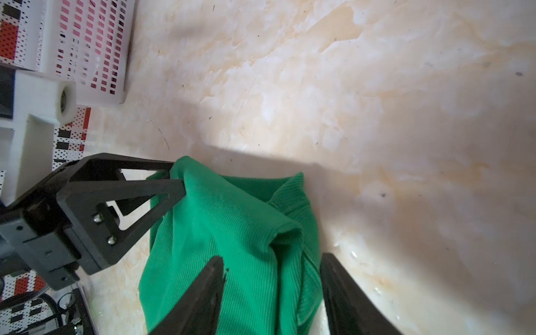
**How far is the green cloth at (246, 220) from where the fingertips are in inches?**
1.3 inches from the fingertips.

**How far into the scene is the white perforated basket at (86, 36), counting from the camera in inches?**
That's 11.5 inches.

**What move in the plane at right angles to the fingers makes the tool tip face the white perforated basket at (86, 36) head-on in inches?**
Correction is 11.1 inches left and 4.8 inches up.

